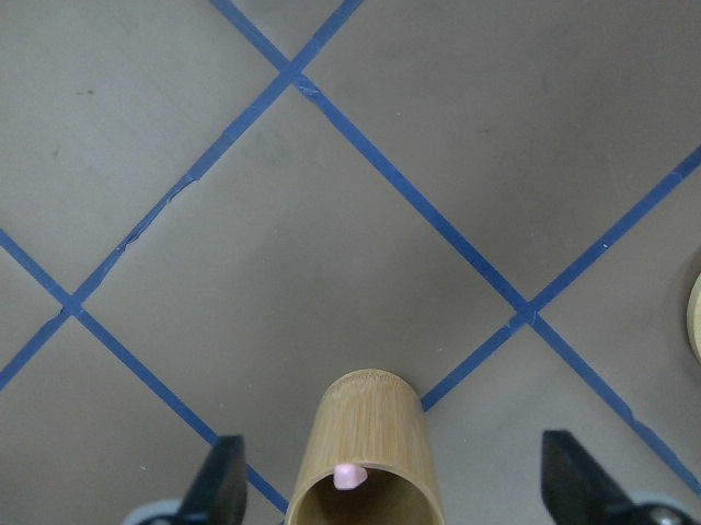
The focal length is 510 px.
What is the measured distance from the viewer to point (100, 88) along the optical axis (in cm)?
35.9

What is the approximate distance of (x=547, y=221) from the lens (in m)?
0.35

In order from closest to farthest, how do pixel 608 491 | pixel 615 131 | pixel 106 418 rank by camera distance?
pixel 608 491, pixel 615 131, pixel 106 418

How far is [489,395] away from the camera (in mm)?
375

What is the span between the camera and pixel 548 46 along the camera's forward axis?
33.7cm

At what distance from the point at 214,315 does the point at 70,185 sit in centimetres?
14.1

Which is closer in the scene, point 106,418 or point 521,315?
point 521,315

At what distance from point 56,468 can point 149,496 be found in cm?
7.9

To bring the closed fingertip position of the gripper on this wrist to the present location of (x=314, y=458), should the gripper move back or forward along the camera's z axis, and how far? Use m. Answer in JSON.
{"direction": "forward", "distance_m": 0.110}

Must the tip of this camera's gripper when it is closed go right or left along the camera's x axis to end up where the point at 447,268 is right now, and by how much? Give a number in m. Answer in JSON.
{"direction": "right", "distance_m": 0.054}

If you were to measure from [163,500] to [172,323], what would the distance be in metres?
0.15

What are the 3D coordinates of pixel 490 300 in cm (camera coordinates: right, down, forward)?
(9.6, 3.0, 36.5)

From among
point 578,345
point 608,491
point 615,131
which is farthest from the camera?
point 578,345

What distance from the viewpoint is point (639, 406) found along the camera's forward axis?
14.54 inches

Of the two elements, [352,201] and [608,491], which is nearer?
[608,491]

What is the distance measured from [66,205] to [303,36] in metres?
0.21

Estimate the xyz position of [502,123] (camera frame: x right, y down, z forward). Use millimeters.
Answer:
(99, -93, 346)

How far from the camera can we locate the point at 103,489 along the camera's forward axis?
405 mm

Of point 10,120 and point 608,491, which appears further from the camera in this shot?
point 10,120

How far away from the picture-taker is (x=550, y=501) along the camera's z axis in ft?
0.46

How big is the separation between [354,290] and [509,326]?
0.12m

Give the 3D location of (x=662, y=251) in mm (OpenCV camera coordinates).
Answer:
(213, -6, 352)

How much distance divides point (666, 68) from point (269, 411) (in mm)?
369

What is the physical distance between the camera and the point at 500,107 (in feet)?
1.13

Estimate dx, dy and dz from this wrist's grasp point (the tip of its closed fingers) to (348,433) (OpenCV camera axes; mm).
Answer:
(-15, 37, 121)

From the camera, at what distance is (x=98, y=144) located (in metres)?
0.36

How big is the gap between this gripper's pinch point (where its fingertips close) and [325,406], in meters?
0.19
